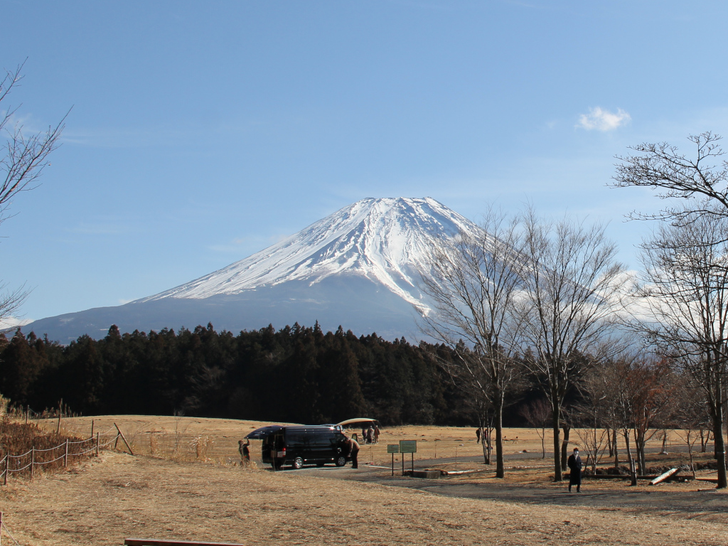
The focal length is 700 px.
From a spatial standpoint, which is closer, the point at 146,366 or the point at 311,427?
the point at 311,427

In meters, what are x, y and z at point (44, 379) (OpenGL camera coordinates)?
(-32.12, -10.78, -71.52)

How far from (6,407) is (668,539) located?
26559 mm

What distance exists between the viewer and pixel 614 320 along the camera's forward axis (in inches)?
923

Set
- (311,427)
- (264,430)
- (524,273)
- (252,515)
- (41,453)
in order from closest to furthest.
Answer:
(252,515) → (41,453) → (524,273) → (311,427) → (264,430)

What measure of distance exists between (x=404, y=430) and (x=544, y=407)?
45.2 ft

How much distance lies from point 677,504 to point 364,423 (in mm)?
46060

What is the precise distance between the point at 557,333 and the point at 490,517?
39.8 feet

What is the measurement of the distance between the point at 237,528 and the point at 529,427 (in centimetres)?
6779

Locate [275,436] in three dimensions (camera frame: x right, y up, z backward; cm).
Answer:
(-381, -709, -3047)

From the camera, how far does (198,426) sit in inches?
2118

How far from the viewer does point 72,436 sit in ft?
82.3

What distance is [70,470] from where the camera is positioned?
20.2 metres

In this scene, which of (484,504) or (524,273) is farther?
(524,273)

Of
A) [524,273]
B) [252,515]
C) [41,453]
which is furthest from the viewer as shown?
[524,273]

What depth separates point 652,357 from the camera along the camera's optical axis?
31600 mm

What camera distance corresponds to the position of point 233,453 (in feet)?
117

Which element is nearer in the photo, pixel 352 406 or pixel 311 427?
pixel 311 427

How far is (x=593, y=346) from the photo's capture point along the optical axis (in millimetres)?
30673

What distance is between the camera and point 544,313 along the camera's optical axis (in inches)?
1001

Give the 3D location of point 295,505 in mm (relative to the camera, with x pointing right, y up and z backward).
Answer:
(-1539, -5229, -15875)

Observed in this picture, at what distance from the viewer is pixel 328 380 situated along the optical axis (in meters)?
72.0

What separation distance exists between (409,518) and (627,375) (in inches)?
593
